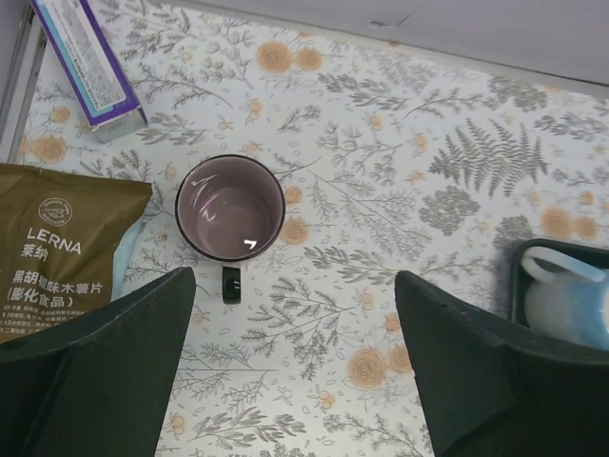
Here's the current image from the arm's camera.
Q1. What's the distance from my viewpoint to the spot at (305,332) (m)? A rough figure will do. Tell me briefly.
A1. From the lens, the spot at (305,332) is about 0.38m away.

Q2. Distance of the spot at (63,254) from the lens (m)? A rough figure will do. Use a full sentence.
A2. The distance from the camera to the spot at (63,254) is 0.31m.

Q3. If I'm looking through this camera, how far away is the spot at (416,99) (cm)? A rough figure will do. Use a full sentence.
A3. The spot at (416,99) has a depth from the camera of 44cm.

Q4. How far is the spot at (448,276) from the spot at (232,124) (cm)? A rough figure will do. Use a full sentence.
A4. In the real scene, the spot at (448,276) and the spot at (232,124) are separated by 29cm, point to point.

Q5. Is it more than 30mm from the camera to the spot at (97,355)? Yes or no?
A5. yes

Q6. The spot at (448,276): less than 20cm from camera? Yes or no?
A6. no

